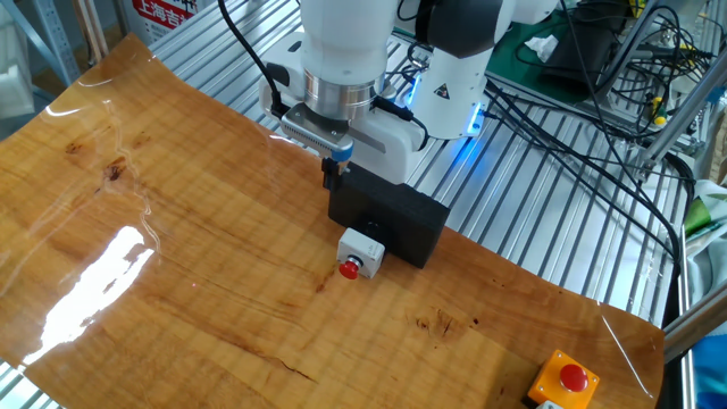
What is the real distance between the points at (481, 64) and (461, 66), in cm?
3.9
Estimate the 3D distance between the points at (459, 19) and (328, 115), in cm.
15.5
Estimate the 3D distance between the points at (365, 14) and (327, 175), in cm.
26.1
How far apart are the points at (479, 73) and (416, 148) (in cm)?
54.1
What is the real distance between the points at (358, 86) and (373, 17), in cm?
7.5
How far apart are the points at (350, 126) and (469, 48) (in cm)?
14.7
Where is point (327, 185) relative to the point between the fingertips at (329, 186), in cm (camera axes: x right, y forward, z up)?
-0.2, -1.4, 0.1
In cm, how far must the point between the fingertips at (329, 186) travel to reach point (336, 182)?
2.2
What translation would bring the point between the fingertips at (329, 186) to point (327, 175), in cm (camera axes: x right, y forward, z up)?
-0.1, -3.0, 1.3
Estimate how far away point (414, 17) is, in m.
0.491
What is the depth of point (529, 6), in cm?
84.6
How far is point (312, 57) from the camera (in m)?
0.482
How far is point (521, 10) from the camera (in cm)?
85.7
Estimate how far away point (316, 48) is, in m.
0.472
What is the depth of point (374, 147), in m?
0.559
